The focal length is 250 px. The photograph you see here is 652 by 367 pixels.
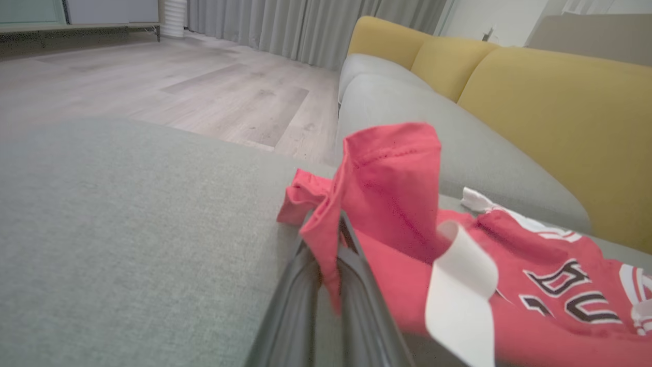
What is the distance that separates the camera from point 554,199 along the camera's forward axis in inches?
21.01

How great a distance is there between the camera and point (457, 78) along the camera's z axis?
58.69 inches

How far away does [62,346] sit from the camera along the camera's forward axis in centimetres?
10.4

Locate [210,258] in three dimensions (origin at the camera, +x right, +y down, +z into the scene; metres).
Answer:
(-0.074, 0.049, 0.160)

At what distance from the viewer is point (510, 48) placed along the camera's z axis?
1.16 m

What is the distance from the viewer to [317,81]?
256.8cm

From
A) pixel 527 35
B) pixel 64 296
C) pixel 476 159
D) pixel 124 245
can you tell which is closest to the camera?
pixel 64 296

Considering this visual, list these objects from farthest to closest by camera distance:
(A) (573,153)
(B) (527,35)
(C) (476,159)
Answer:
(B) (527,35)
(A) (573,153)
(C) (476,159)

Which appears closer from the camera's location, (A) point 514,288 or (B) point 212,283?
(B) point 212,283

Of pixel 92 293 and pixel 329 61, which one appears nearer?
pixel 92 293

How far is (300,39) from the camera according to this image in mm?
3175

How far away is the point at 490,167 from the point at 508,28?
171.5cm

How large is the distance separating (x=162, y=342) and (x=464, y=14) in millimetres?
3112

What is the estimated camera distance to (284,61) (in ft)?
9.79

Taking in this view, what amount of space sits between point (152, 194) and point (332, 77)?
295.7 cm

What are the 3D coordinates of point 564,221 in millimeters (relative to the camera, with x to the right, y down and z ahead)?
(509, 81, 519)

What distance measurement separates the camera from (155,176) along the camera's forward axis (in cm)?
22.1

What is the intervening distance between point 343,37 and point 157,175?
134.31 inches

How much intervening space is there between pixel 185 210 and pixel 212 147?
0.408 feet

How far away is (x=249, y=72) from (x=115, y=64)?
3.028 ft

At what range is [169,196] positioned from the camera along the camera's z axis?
202 mm

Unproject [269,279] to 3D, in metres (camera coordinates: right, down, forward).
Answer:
(-0.035, 0.061, 0.157)

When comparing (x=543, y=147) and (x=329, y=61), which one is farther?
(x=329, y=61)
